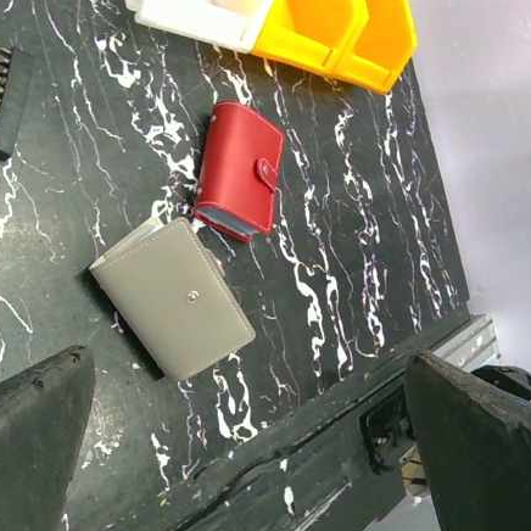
Input: Left or right of the gripper: the red wallet at (234, 201)?
Output: Left
Input: Is the gripper to the left of the card holder at (156, 272) in the image?
Output: Nope
